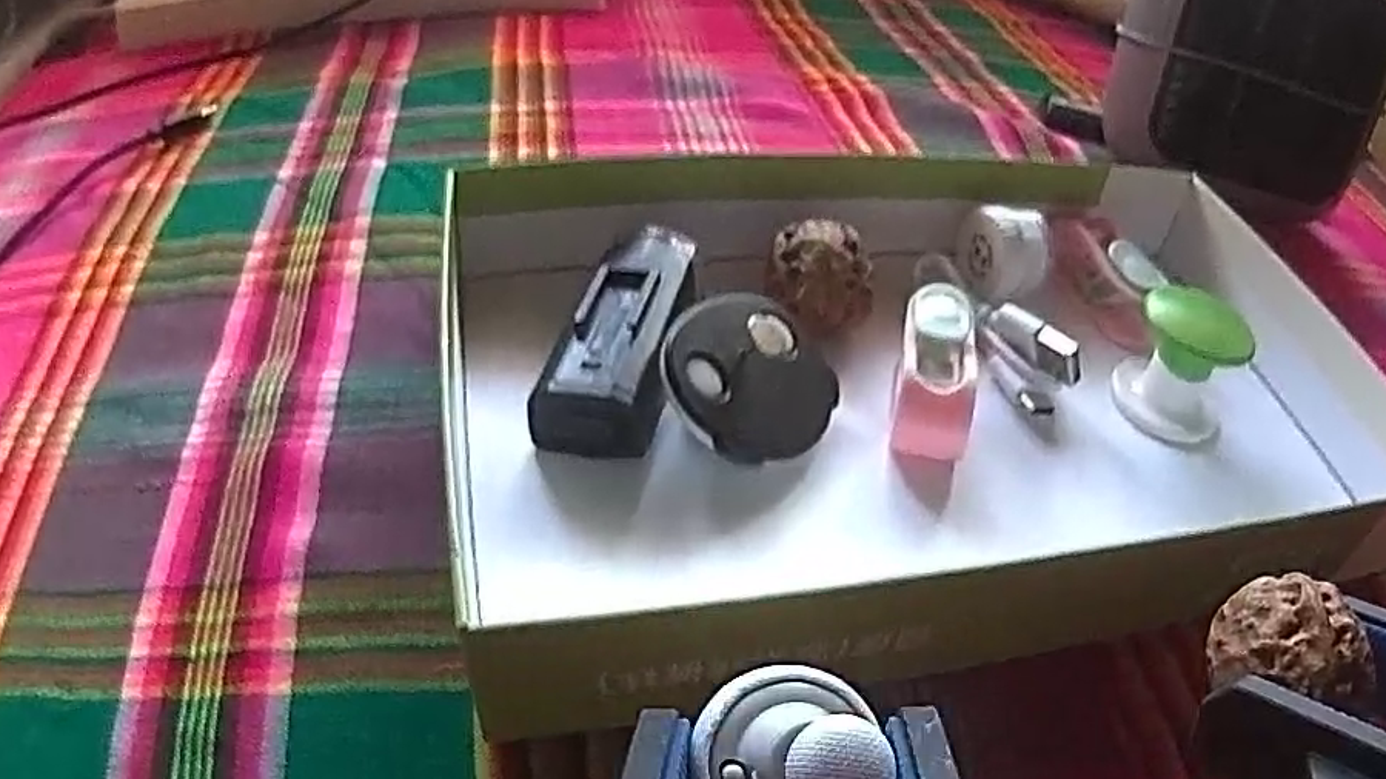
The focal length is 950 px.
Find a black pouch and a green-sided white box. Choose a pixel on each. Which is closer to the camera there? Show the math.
Black pouch: pixel (747, 382), depth ≈ 21.0 cm
Green-sided white box: pixel (909, 644), depth ≈ 17.1 cm
Depths: 17.1 < 21.0
Closer to the camera: green-sided white box
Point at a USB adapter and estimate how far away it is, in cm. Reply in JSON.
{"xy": [1032, 359], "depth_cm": 24.4}
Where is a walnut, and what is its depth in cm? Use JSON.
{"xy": [1289, 636], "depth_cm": 12.9}
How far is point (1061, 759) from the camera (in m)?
0.179
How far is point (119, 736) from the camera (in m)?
0.149
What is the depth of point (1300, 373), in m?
0.260
